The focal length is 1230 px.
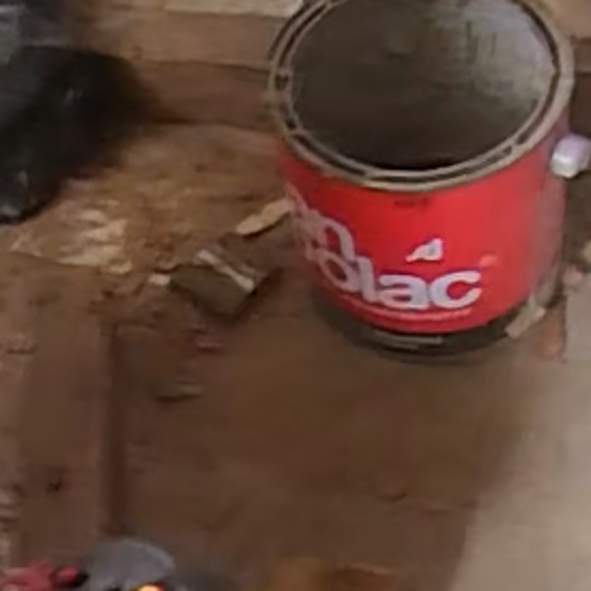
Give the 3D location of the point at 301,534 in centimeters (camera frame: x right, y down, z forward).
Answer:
(0.4, 12.6, 65.1)

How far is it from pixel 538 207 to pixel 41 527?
286 mm

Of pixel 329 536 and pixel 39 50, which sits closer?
pixel 329 536

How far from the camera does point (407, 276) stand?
62.8cm

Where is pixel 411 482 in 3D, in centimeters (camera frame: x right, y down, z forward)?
(6.2, 10.0, 65.4)

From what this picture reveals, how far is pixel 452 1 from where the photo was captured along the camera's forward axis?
2.174 feet

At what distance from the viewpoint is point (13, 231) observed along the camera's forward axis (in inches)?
29.62

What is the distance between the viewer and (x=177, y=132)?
80.6 centimetres

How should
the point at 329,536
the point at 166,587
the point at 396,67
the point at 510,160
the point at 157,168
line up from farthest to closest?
the point at 157,168
the point at 396,67
the point at 329,536
the point at 510,160
the point at 166,587

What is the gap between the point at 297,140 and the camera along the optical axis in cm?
60.1

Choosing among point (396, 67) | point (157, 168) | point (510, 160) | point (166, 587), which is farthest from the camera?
point (157, 168)

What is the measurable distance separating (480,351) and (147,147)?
0.263 m

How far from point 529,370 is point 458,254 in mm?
120

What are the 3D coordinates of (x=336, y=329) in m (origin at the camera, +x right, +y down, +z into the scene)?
(0.024, 0.020, 0.706)

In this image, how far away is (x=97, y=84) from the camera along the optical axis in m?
0.795

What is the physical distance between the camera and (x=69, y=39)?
75.8cm

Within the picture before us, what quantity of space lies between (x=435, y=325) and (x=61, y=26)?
289mm

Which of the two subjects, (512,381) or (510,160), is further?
(512,381)

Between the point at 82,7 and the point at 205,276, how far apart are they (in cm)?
18.1

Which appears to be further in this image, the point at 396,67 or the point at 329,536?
the point at 396,67

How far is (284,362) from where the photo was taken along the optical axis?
70.2cm

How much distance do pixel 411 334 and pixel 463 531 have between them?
0.368 ft

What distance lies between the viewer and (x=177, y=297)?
72.2 centimetres
